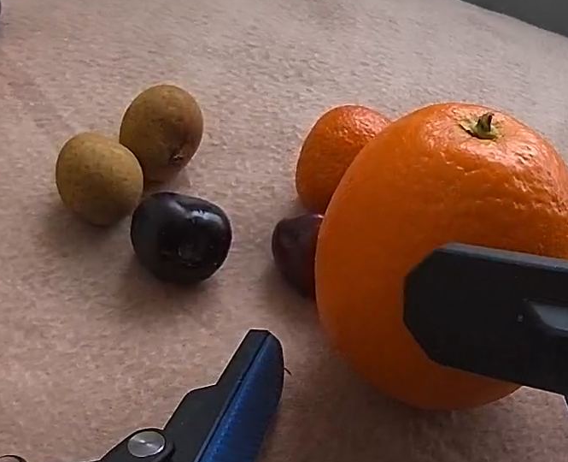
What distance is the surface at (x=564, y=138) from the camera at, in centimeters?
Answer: Roughly 22.2 cm from the viewpoint.
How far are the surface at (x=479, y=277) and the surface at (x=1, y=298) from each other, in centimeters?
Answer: About 12.5 cm, straight-line.
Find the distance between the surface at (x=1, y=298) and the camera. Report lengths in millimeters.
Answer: I'd estimate 132 mm.
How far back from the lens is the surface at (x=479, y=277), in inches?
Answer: That's 2.8 in.
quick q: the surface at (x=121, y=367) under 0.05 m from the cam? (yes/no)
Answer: no
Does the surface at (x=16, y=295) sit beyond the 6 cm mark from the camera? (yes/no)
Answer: yes
